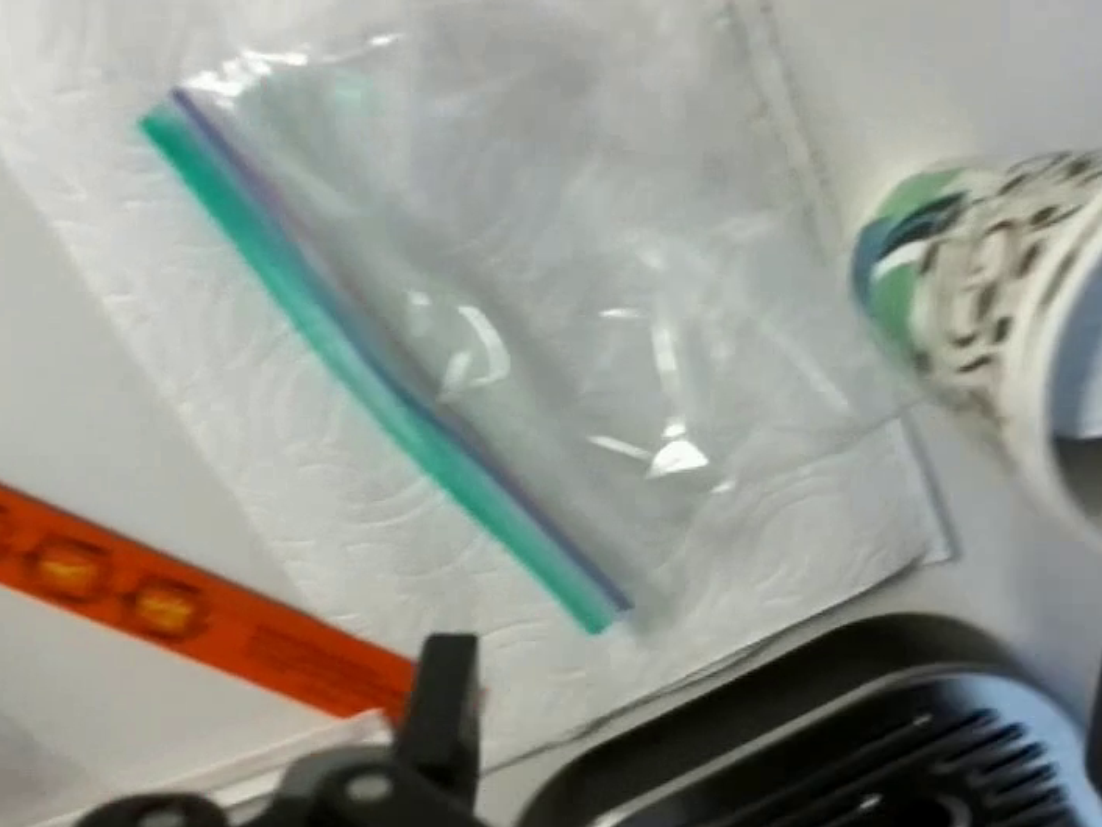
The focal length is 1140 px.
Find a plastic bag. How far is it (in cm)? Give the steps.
Pixel: (494, 192)
Endpoints: (356, 395), (742, 99)
Size in pixels = √((742 - 356)² + (395 - 99)²) = 486 px
Physical size ≈ 12.8 cm
Depth = focal length × physical size / size in pixels = 1140 × 12.8 / 486 = 30.0 cm
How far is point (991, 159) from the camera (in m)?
0.321
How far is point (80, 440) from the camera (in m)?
0.306
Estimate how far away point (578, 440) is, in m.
0.328
